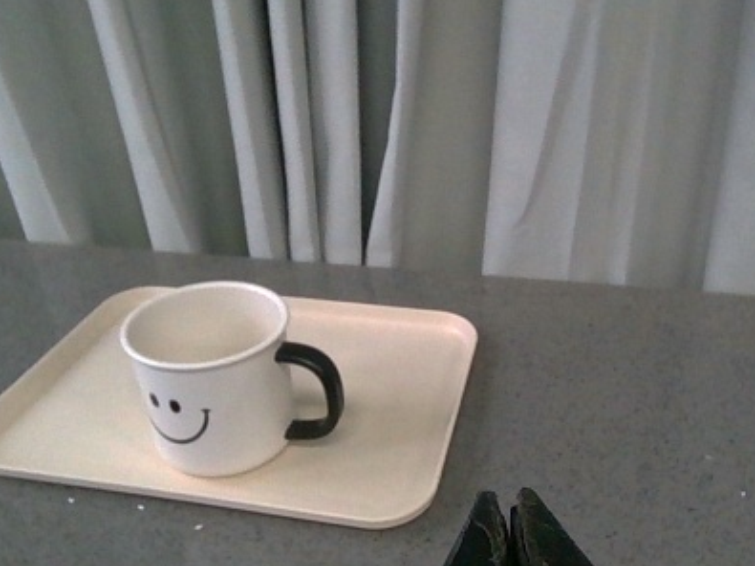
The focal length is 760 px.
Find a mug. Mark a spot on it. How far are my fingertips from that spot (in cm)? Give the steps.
Where the fingertips would meet: at (505, 512), depth ≈ 10.0 cm
Mug: at (205, 408), depth ≈ 41.5 cm
Ahead = object depth − fingertip depth = 41.5 − 10.0 = 31.5 cm
Right of the fingertips ≈ -13.9 cm
Down from the fingertips ≈ 1.4 cm
Total distance = √(ahead² + right² + down²) = √(31.5² + (-13.9)² + 1.4²) = 34.5 cm
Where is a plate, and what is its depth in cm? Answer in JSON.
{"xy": [69, 427], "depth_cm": 49.4}
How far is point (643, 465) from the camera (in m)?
0.464
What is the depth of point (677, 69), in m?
0.562
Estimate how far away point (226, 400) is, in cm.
41.5
